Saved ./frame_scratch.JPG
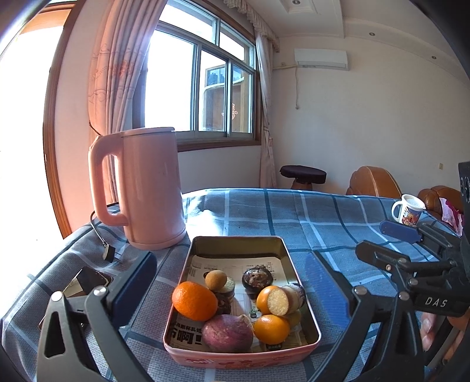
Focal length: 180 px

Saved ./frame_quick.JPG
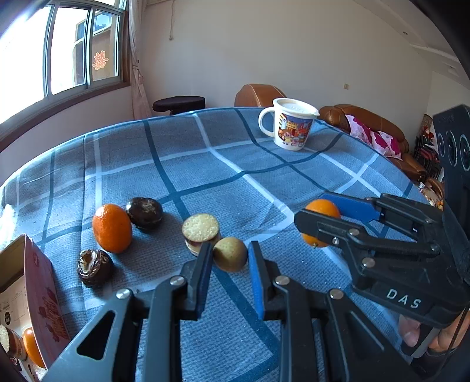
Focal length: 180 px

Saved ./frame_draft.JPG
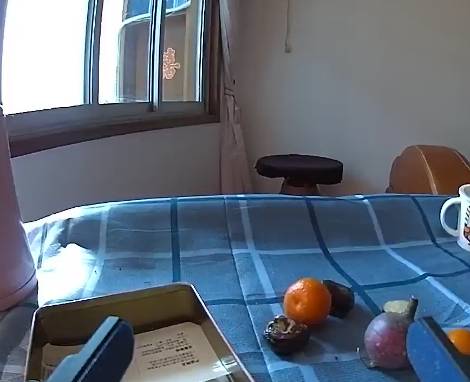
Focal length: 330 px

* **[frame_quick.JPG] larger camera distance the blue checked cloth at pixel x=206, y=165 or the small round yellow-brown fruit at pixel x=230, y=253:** the blue checked cloth
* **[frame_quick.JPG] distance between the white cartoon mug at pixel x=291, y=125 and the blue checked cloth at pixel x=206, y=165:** 187 millimeters
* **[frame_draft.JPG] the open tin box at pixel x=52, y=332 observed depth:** 249 millimeters
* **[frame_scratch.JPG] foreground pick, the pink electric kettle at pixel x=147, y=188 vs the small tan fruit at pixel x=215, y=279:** the small tan fruit
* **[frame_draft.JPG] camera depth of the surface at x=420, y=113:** 2187 millimeters
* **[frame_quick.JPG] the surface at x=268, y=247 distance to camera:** 171 millimeters
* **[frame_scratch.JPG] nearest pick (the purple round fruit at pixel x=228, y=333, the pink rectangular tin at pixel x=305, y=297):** the purple round fruit
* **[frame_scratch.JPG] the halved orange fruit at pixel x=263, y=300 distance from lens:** 189 millimeters
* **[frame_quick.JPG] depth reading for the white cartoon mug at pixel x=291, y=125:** 319 millimeters
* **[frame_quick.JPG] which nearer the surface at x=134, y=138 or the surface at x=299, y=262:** the surface at x=299, y=262
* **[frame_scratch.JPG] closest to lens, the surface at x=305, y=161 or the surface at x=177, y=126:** the surface at x=177, y=126
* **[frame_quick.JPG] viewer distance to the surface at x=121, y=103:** 1527 millimeters
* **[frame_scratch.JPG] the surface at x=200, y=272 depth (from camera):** 268 millimeters
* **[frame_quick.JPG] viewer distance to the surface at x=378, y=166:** 268 millimeters
